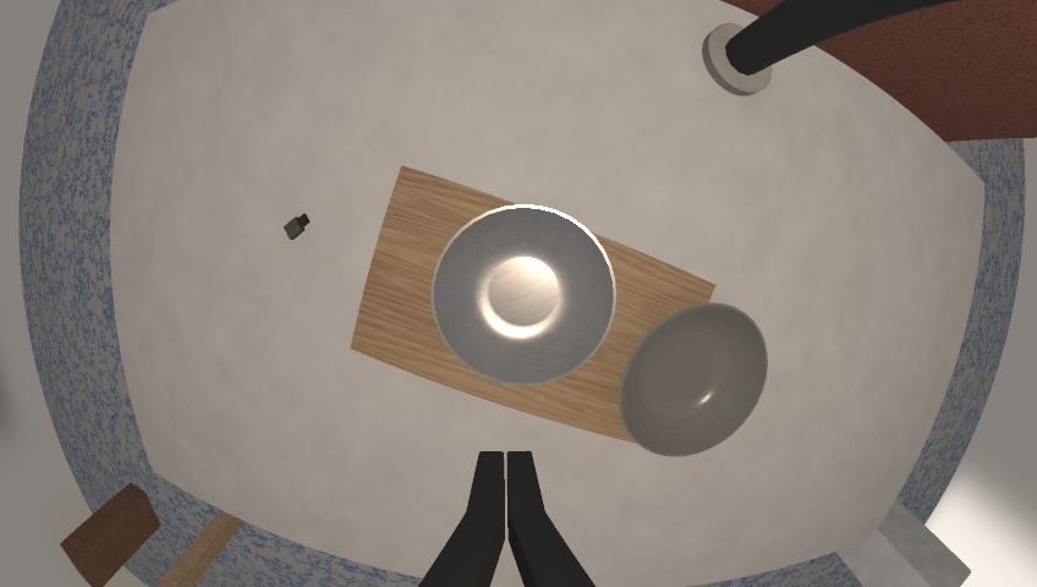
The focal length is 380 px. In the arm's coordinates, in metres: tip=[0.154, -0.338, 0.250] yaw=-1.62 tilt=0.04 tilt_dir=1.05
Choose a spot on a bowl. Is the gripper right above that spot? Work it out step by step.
Bowl: at (524, 295)
Going straight down, the gripper lands at: (515, 295)
Gap right in the picture ≈ 0.009 m
Gap up in the picture ≈ 0.000 m
Picture right, in the arm's axes = (cos(yaw), sin(yaw)) = (cos(-1.62), sin(-1.62)) = (-0.049, -0.999)
Picture up, in the arm's axes = (-sin(yaw), cos(yaw)) = (0.999, -0.049)
Move = gap right × picture right + gap up × picture up = 0.009 × (-0.049, -0.999) + 0.000 × (0.999, -0.049) = (0.000, -0.009) m
Goal = tip + move = (0.154, -0.338) + (0.000, -0.009) = (0.154, -0.347) m
Length of the move = √(0.000² + (-0.009)²) = 0.009 m
Lined up (within 0.02 m)? 0.009 < 0.02, so yes
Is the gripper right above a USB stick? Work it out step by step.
USB stick: at (296, 226)
Going straight down, the gripper lands at: (515, 295)
Gap right in the picture ≈ -0.246 m
Gap up in the picture ≈ 0.081 m
Picture right, in the arm's axes = (cos(yaw), sin(yaw)) = (cos(-1.62), sin(-1.62)) = (-0.049, -0.999)
Picture up, in the arm's axes = (-sin(yaw), cos(yaw)) = (0.999, -0.049)
Move = gap right × picture right + gap up × picture up = -0.246 × (-0.049, -0.999) + 0.081 × (0.999, -0.049) = (0.093, 0.242) m
Goal = tip + move = (0.154, -0.338) + (0.093, 0.242) = (0.247, -0.096) m
Length of the move = √(0.093² + 0.242²) = 0.259 m
Lined up (within 0.02 m)? 0.259 ≥ 0.02, so no
